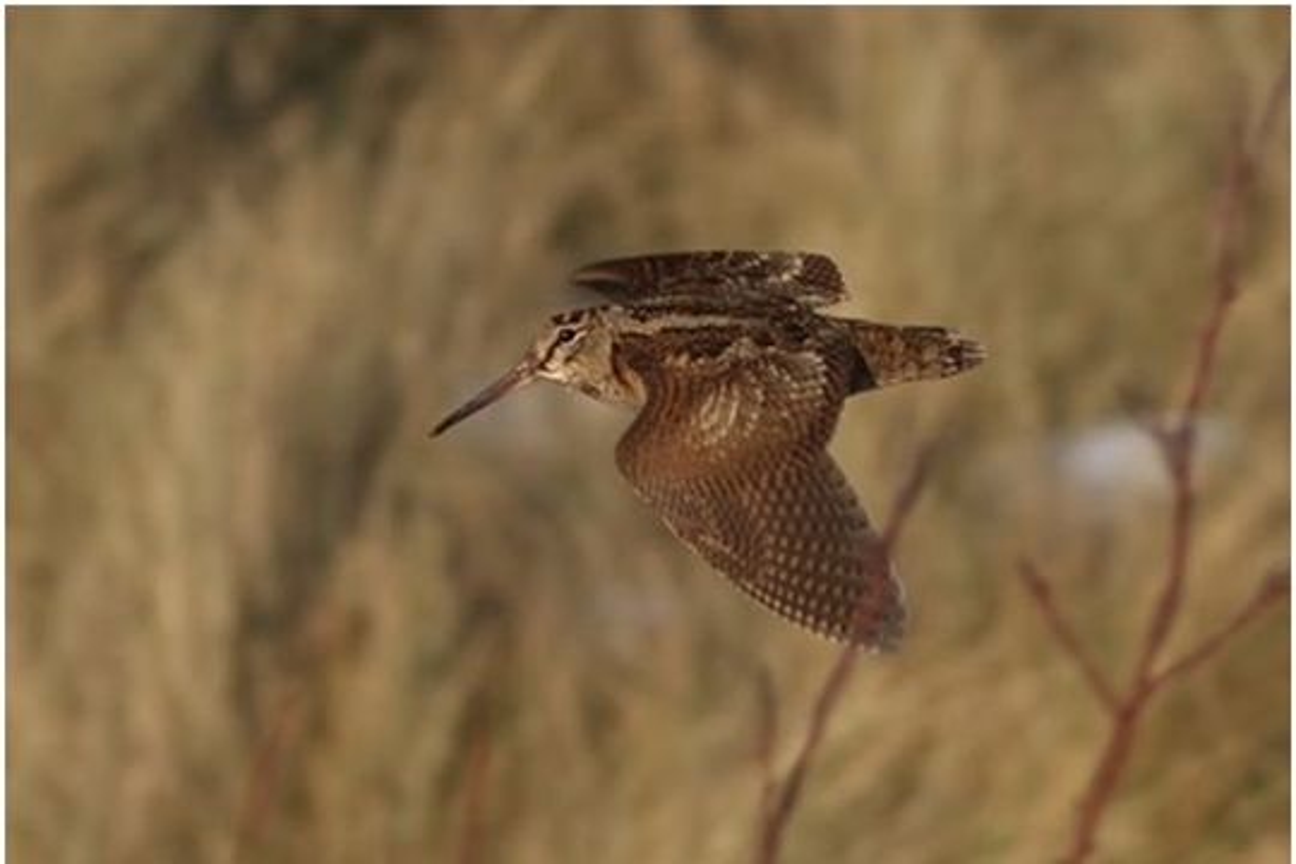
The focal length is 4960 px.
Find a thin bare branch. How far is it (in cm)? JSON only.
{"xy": [1066, 634], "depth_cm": 310.3}
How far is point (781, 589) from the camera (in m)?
3.110
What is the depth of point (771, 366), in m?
3.172
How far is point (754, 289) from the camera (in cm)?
338.8
